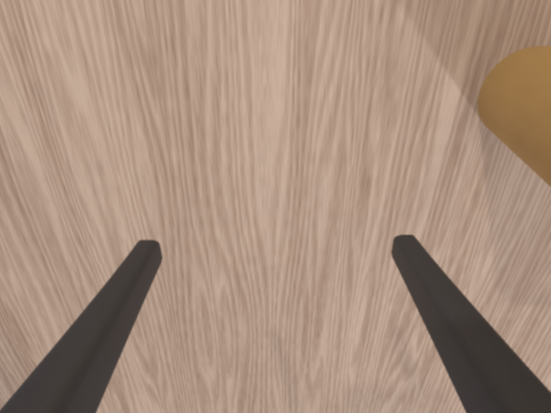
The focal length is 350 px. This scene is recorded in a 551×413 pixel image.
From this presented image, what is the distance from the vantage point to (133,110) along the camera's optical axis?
8.36 inches

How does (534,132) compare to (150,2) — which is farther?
(150,2)

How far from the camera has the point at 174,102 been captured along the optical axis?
0.689 ft

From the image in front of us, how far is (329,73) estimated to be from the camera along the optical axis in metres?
0.202

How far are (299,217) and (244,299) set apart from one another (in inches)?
3.51

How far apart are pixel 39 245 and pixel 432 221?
0.932 ft

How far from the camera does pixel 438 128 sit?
21.7 centimetres

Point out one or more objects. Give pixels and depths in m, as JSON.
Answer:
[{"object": "cup", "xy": [541, 114], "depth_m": 0.148}]

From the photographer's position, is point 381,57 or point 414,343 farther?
point 414,343

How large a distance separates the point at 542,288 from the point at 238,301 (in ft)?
0.806

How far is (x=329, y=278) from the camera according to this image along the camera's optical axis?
276 mm

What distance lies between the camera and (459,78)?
20.2cm

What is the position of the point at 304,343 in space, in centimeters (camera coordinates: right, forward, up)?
(2.6, 31.3, -12.1)

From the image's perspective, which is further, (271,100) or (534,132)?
(271,100)

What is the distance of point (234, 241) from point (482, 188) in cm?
17.5

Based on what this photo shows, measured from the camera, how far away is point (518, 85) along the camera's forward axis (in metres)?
0.170

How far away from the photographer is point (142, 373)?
1.095 ft

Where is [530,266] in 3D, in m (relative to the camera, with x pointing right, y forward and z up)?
(0.198, 0.270, -0.046)
